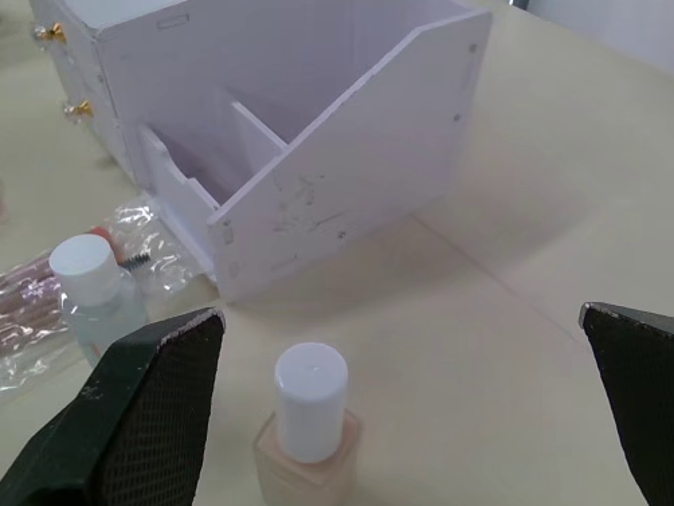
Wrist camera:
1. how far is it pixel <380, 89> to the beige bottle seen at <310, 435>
19 centimetres.
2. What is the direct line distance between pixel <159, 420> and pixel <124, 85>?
29 centimetres.
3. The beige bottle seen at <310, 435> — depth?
18 centimetres.
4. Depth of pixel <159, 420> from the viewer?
7 centimetres.
